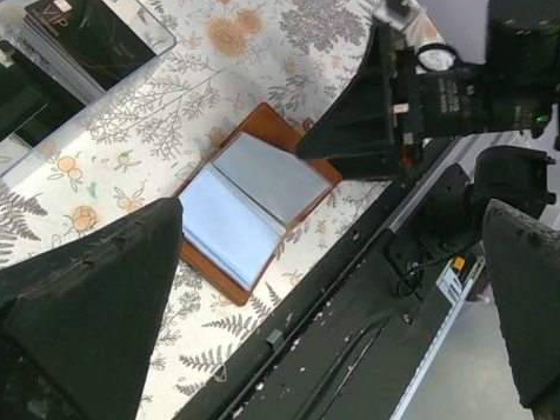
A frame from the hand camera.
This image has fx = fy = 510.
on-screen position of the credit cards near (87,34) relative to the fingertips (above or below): above
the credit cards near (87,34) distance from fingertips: 322 millimeters
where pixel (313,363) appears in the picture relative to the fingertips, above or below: below
